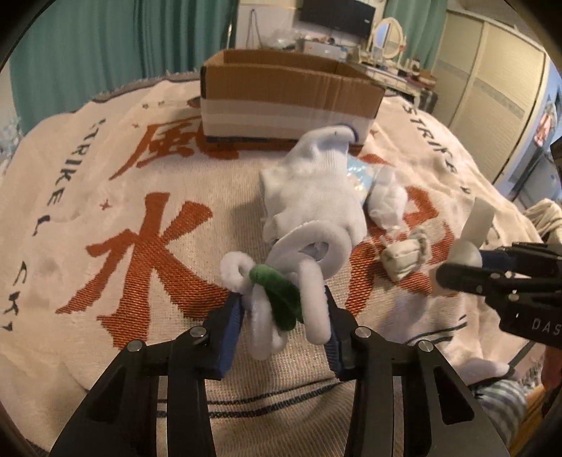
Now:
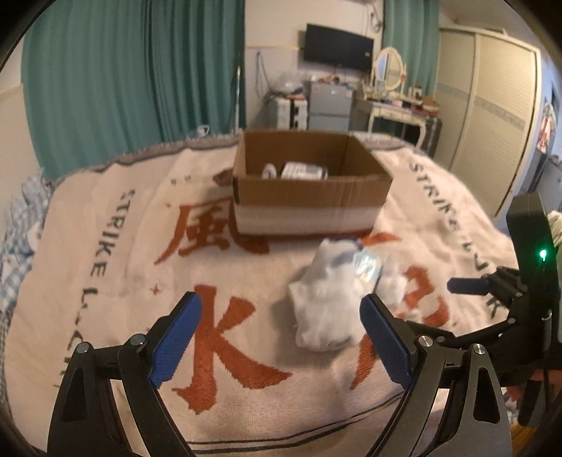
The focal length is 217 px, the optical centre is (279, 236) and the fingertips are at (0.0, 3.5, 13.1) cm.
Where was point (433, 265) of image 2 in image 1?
[434, 192]
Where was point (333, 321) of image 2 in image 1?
[324, 201]
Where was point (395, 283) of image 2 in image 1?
[394, 192]
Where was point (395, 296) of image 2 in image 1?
[395, 207]
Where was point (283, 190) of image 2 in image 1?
[258, 79]
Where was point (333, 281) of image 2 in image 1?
[322, 162]
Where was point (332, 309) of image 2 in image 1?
[322, 185]
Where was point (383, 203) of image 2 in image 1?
[374, 116]
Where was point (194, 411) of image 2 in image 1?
[118, 349]
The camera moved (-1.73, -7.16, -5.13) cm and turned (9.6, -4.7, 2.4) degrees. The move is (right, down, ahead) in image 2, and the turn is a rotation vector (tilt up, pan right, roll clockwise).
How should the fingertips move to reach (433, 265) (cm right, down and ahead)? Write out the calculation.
Same point in image 1: (434, 192)
Lens distortion: too large to triangulate
Depth ≈ 26.1 cm
Right of the camera ≈ 23.0 cm
Down from the camera ≈ 4.3 cm
From the fingertips = (right, down, depth) − fingertips = (23.0, 4.3, 26.1) − (0.0, 3.5, 13.1) = (23.0, 0.8, 13.0) cm
Between the fingers? no
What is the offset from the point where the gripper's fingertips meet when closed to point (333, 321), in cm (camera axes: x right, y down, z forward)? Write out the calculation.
Same point in image 1: (324, 201)
Lens distortion: too large to triangulate
Depth ≈ 17.8 cm
Right of the camera ≈ 4.8 cm
Down from the camera ≈ 7.6 cm
From the fingertips = (right, down, depth) − fingertips = (4.8, 7.6, 17.8) − (0.0, 3.5, 13.1) = (4.8, 4.1, 4.7) cm
Between the fingers? no
